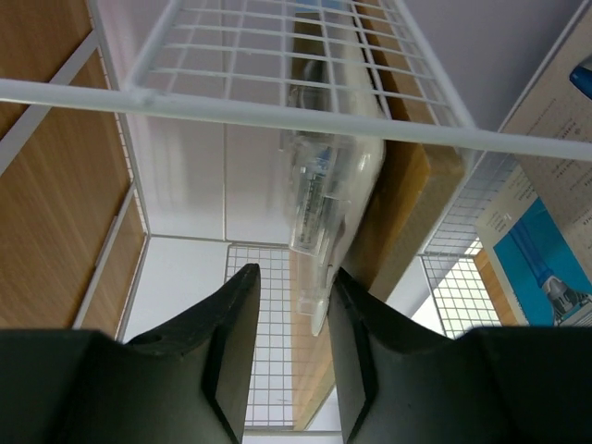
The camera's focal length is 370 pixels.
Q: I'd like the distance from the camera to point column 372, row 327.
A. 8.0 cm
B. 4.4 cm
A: A
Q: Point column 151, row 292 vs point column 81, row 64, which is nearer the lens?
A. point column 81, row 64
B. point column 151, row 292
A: A
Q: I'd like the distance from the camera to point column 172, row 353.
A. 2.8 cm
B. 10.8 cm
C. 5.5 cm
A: C
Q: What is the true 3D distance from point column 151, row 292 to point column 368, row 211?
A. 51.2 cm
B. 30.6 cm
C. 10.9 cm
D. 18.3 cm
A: B
